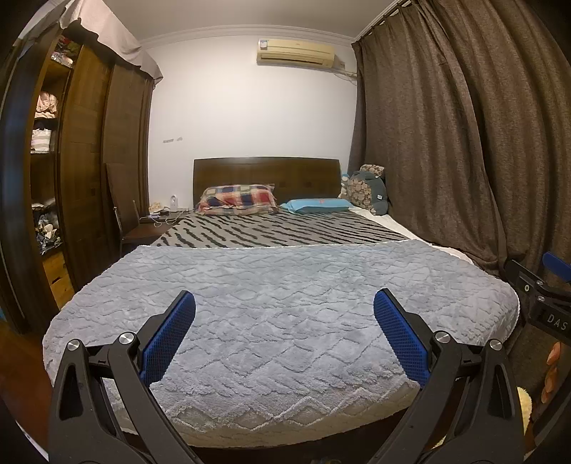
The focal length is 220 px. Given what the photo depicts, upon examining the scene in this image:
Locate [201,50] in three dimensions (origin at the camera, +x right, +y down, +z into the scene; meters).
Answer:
(-0.908, -1.917, 1.639)

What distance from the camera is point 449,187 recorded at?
101.1 centimetres

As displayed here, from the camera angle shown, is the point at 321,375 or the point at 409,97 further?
the point at 409,97

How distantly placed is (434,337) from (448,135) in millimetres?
1386

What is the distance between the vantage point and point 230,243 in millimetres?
1078

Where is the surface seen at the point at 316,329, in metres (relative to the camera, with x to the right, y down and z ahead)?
(0.064, 0.213, 0.441)

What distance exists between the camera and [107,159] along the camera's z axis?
1252 millimetres

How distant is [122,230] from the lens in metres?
1.34

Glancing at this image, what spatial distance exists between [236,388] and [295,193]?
193.3 centimetres

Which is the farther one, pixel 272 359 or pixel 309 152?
pixel 309 152

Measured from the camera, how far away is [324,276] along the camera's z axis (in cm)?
68.9

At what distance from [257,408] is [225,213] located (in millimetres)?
1533

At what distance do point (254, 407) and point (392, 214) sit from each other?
5.375 ft

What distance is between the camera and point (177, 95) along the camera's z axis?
1.75m

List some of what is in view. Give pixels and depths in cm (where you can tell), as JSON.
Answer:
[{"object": "cluttered nightstand", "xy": [160, 217], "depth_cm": 173.3}, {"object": "zebra-striped cover", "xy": [278, 230], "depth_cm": 129.1}, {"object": "wooden wardrobe", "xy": [89, 160]}, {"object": "plaid pillow", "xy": [236, 199], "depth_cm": 171.6}, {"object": "bed", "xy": [286, 285], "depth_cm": 64.0}, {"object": "blue pillow", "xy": [315, 206], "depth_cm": 177.3}]

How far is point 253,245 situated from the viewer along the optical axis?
1047 mm

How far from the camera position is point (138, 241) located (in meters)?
1.32

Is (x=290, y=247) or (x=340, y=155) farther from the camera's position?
(x=340, y=155)
